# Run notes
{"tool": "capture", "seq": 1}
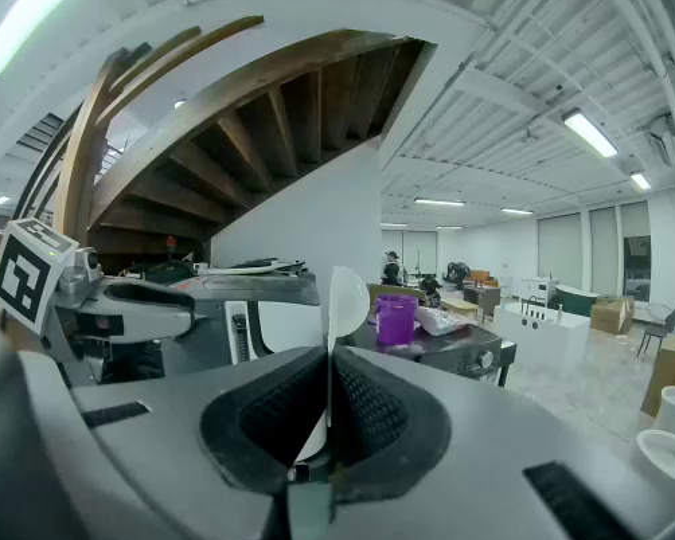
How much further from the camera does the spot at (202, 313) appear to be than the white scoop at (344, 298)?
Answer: 1.7 feet
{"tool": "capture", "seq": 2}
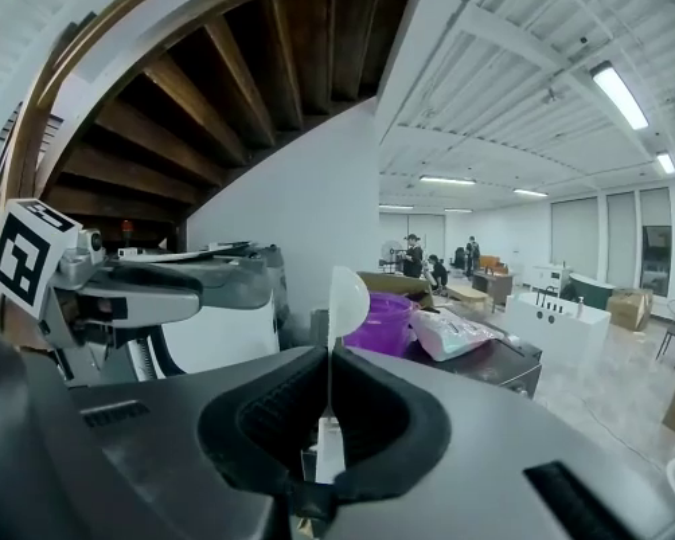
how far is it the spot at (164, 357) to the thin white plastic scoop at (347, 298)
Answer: 1.8 feet
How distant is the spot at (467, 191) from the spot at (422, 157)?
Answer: 6.0 feet
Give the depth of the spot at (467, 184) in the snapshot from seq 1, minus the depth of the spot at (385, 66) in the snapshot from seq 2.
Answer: 7.6 feet
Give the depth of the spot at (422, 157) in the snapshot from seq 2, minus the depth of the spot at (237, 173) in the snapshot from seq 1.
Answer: 5.9 feet
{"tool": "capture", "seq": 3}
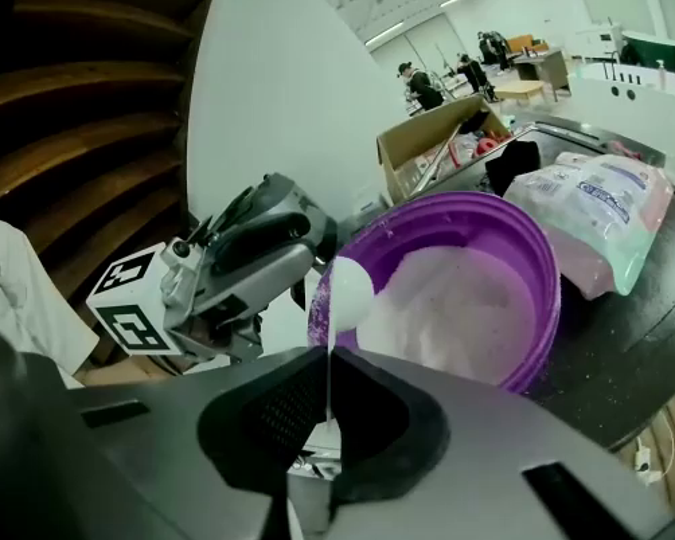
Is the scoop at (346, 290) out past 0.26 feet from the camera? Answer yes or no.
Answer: yes
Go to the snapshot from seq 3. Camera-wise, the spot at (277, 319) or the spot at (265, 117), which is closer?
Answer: the spot at (277, 319)
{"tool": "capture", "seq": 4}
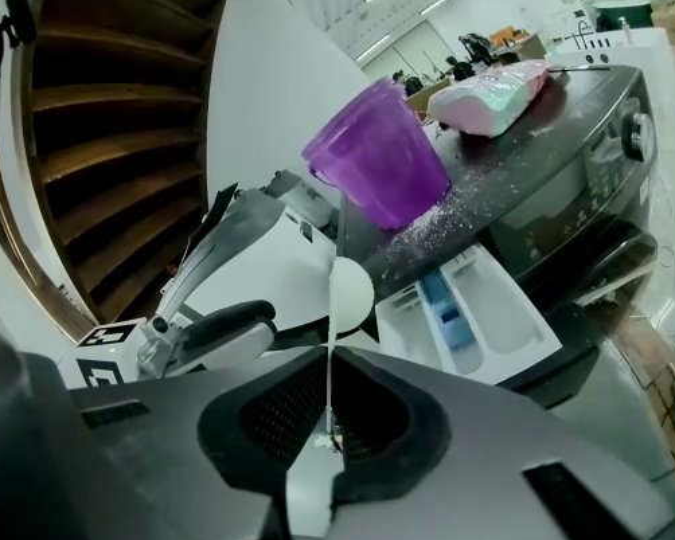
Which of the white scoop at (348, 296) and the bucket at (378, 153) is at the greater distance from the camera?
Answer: the bucket
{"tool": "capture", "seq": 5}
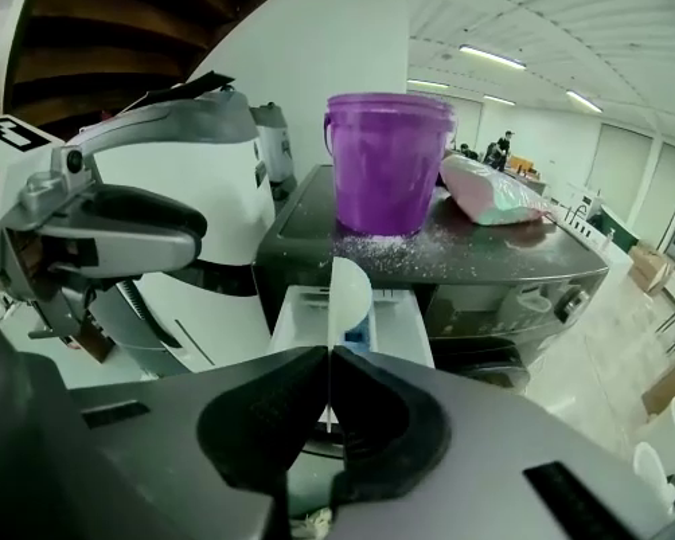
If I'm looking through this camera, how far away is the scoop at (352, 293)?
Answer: 0.4 feet
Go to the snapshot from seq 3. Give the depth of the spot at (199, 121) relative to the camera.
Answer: 3.2 feet
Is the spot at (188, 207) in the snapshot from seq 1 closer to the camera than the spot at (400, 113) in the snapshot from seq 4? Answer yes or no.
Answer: no
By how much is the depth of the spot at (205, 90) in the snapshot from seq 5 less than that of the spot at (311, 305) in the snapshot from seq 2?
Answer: 5.0 feet
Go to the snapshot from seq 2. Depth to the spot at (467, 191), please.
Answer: 13.5 feet
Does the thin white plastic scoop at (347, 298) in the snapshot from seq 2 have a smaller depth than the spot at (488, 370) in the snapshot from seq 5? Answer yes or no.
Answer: yes
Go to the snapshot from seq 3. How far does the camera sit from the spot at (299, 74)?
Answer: 2.9 feet
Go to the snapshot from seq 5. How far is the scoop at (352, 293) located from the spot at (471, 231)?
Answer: 0.9 feet
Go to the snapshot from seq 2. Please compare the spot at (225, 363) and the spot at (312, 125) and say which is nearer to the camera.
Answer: the spot at (225, 363)
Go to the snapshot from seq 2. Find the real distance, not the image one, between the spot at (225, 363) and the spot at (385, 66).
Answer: 7.0 feet
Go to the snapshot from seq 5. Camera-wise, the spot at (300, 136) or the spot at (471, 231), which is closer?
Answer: the spot at (471, 231)
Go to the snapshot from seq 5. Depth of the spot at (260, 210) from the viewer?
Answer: 1.7 feet
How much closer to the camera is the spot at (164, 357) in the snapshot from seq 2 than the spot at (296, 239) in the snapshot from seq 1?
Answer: 5.3 feet
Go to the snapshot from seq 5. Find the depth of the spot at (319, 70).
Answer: 3.3 feet
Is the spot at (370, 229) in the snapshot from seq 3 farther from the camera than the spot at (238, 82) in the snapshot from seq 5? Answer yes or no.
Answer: no
